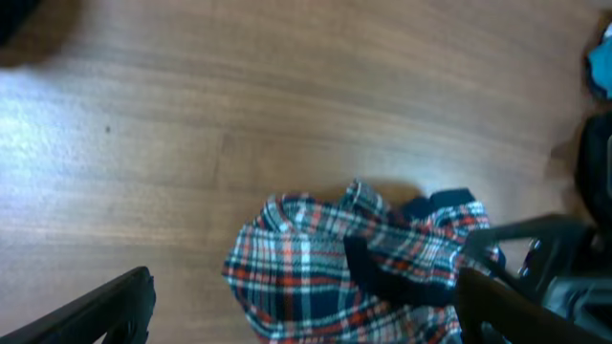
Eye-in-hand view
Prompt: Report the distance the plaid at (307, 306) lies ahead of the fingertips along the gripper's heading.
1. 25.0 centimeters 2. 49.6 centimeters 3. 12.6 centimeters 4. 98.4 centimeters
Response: 3. 12.6 centimeters

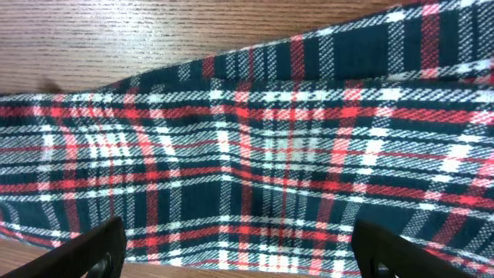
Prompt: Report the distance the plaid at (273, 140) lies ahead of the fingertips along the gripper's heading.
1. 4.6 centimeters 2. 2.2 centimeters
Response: 1. 4.6 centimeters

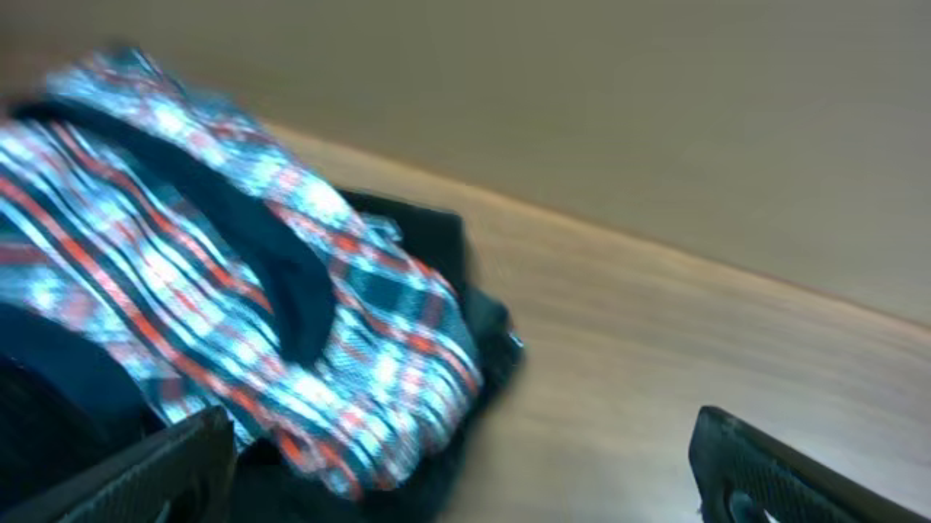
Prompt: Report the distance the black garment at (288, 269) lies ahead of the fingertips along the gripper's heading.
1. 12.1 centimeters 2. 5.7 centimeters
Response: 1. 12.1 centimeters

